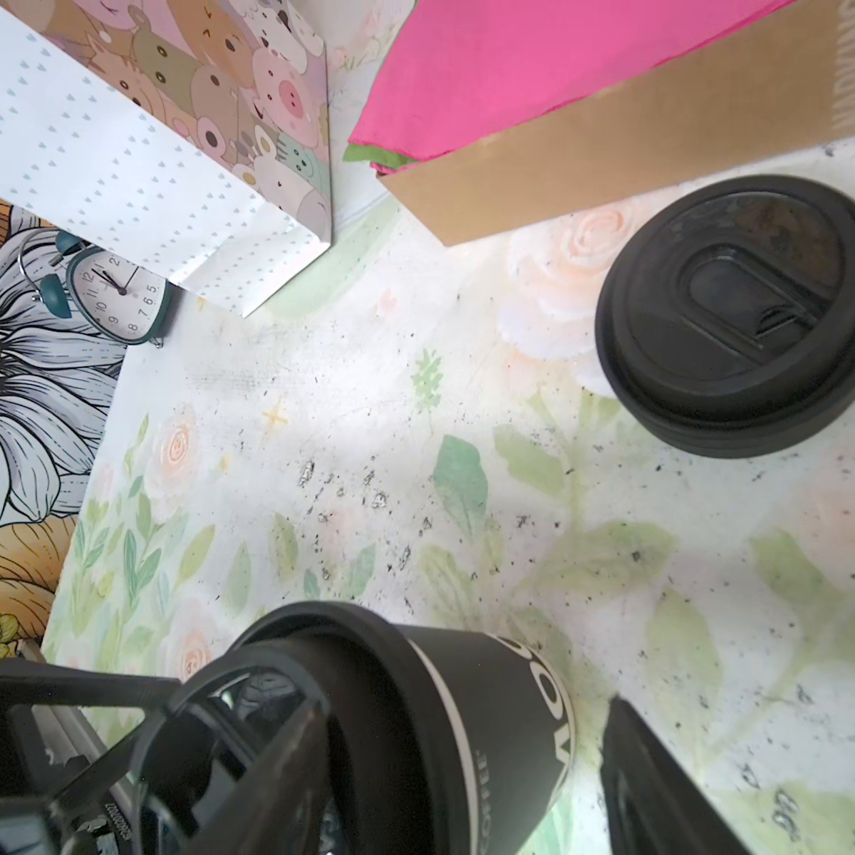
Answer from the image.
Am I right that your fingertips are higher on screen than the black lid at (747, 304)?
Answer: No.
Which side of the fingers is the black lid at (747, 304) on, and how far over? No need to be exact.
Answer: Should be 9cm right.
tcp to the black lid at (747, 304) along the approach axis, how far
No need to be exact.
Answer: 9cm in the pointing direction.
